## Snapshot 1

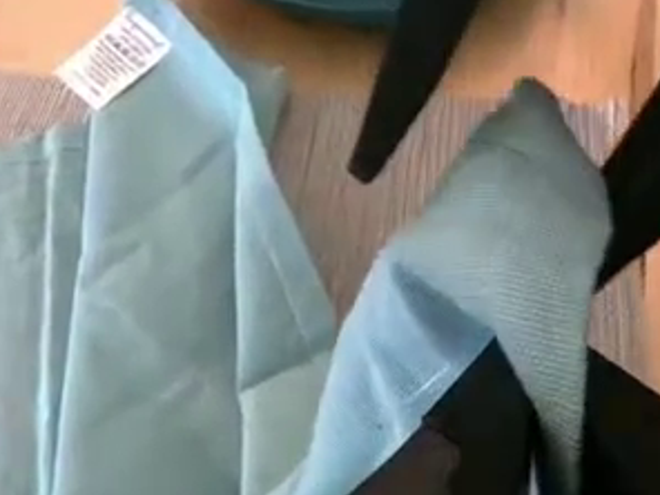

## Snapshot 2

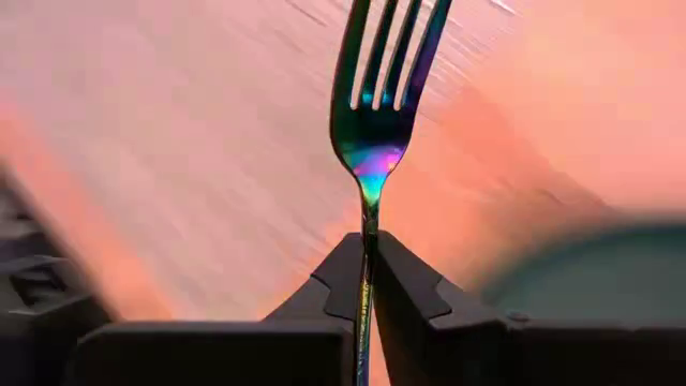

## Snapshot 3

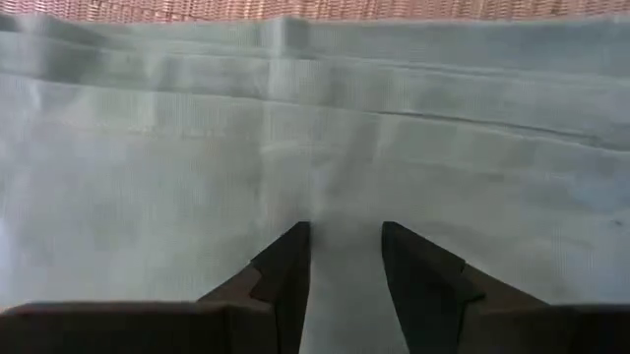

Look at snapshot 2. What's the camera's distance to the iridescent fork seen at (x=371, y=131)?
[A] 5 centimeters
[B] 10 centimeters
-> [B] 10 centimeters
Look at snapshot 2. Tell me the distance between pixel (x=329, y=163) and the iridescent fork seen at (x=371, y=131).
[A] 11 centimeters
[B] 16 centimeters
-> [A] 11 centimeters
